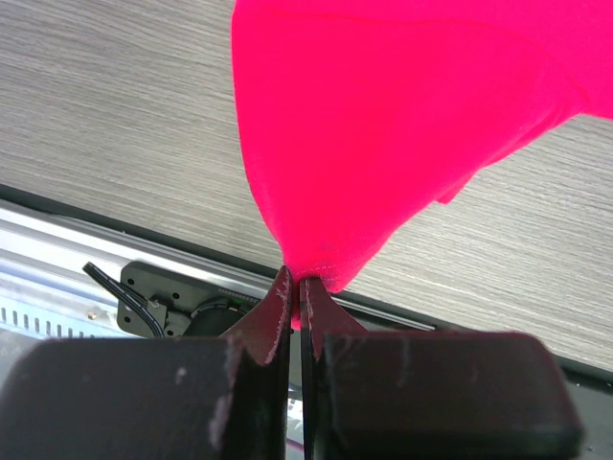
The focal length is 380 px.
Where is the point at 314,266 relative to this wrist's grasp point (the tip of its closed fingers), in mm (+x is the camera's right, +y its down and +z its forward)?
(6, -4, 3)

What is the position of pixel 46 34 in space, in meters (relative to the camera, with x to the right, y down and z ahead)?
(-0.181, -0.137, 0.257)

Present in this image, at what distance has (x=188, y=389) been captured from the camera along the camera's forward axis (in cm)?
3.1

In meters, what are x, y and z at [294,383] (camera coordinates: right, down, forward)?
(-0.011, 0.135, 0.333)

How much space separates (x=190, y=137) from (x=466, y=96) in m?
0.189

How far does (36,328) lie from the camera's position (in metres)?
0.357

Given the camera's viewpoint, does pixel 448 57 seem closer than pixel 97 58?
Yes

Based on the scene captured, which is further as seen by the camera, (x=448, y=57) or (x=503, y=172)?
(x=503, y=172)

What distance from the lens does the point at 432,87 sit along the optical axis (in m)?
0.229

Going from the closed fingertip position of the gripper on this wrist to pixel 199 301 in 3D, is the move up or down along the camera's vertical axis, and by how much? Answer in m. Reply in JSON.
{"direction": "down", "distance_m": 0.041}

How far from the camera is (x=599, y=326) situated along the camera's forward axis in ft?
0.943

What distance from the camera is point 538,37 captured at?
0.217 m

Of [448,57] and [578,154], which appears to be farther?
[578,154]

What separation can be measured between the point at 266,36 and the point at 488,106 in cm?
14.6

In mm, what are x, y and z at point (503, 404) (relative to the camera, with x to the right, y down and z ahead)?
(16, 14, 31)

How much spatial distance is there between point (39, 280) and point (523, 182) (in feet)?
1.329

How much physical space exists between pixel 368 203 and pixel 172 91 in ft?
0.514

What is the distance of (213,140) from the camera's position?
271mm

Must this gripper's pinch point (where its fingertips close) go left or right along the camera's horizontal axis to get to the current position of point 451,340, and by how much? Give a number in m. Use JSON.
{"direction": "right", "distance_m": 0.017}

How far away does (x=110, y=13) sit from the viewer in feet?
0.813

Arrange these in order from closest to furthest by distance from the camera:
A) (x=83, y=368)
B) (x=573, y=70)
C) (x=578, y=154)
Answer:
(x=83, y=368) → (x=573, y=70) → (x=578, y=154)

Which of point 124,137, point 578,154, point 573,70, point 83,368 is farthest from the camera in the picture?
point 124,137

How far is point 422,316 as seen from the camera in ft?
0.996

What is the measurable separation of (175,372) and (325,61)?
23.9 centimetres

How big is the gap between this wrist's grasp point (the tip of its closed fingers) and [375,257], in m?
0.150

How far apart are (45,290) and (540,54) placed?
1.396 ft

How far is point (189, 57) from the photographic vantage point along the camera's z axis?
252 mm
